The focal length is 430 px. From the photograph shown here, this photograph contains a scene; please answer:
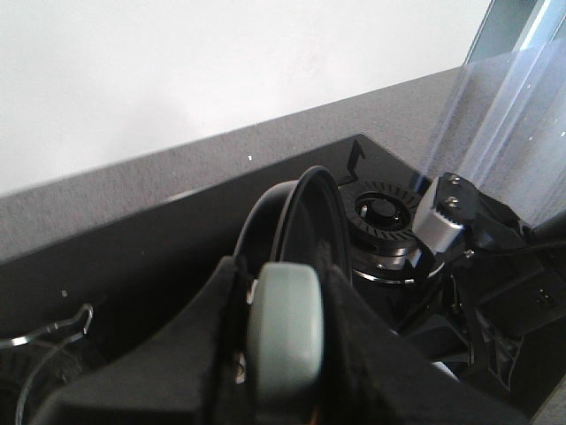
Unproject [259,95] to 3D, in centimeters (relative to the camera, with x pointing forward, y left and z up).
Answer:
(67.3, 3.8, 15.1)

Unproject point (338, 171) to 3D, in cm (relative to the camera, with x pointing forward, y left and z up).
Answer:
(65.0, -8.2, 3.2)

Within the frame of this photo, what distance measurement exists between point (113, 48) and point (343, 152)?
0.364 metres

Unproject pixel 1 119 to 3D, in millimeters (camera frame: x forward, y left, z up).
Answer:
(455, 294, 77)

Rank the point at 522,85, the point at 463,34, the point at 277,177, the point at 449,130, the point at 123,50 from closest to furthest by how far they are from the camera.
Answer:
the point at 123,50 < the point at 277,177 < the point at 449,130 < the point at 463,34 < the point at 522,85

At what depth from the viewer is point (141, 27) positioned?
488mm

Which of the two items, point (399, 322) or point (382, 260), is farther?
point (382, 260)

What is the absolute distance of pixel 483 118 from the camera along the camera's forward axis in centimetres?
86.8

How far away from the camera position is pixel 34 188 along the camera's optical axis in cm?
52.3

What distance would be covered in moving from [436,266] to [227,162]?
1.167ft

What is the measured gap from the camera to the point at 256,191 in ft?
1.915

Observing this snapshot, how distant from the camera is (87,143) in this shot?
0.537 m

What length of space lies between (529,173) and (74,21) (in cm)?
70.4

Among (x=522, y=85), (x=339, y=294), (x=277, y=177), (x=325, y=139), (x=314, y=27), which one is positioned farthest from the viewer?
(x=522, y=85)

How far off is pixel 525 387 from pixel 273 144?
44.5 centimetres

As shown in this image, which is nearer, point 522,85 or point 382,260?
point 382,260

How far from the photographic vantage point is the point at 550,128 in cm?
88.2

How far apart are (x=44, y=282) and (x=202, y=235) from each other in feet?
0.537

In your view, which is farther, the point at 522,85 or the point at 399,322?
the point at 522,85

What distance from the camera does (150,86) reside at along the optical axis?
543mm

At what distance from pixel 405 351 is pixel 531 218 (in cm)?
65.8

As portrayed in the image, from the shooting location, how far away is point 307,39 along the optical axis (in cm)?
66.3

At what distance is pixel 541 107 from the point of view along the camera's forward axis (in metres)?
0.956
